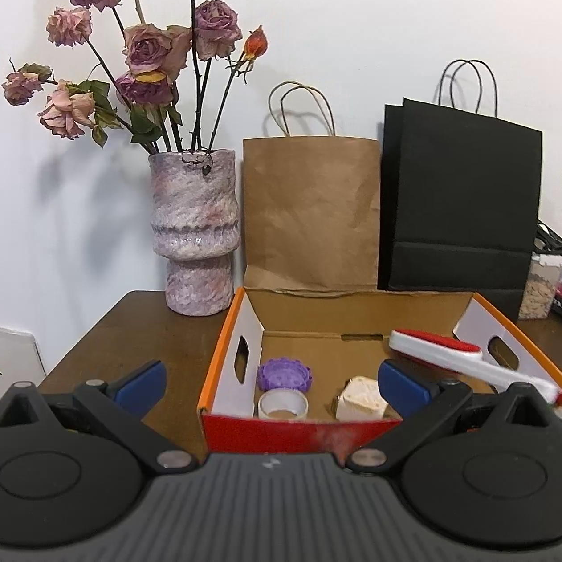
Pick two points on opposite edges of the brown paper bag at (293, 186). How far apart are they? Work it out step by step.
True size ≈ 20.2 cm
Opposite edges: (243, 186), (379, 186)
Size in pixels = 379 - 243 = 136 px
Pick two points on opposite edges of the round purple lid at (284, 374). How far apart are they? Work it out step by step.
True size ≈ 5.5 cm
Opposite edges: (257, 373), (311, 375)
Size in pixels = sqrt((311 - 257)^2 + (375 - 373)^2) = 54 px
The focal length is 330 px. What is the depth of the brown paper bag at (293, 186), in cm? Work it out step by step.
Depth = focal length * true size / size in pixels = 330 * 20.2 / 136 = 49.0 cm
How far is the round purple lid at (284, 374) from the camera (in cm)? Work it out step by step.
Depth = focal length * true size / size in pixels = 330 * 5.5 / 54 = 33.6 cm
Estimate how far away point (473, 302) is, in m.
0.397
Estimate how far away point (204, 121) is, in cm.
48.6
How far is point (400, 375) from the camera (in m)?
0.115
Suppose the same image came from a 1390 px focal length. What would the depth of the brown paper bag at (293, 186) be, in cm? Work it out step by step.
Depth = focal length * true size / size in pixels = 1390 * 20.2 / 136 = 206.5 cm
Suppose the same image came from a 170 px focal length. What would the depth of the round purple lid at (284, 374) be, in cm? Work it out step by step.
Depth = focal length * true size / size in pixels = 170 * 5.5 / 54 = 17.3 cm
